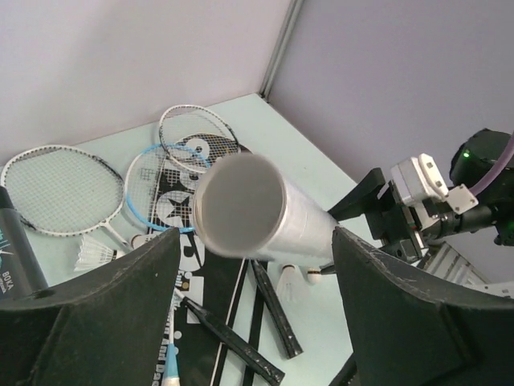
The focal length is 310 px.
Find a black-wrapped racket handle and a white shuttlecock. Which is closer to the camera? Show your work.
Black-wrapped racket handle: pixel (293, 349), depth ≈ 53.8 cm
White shuttlecock: pixel (291, 287), depth ≈ 63.4 cm
Depths: 53.8 < 63.4
Answer: black-wrapped racket handle
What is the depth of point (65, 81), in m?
0.588
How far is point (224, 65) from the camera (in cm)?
85.5
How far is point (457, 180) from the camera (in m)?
0.334
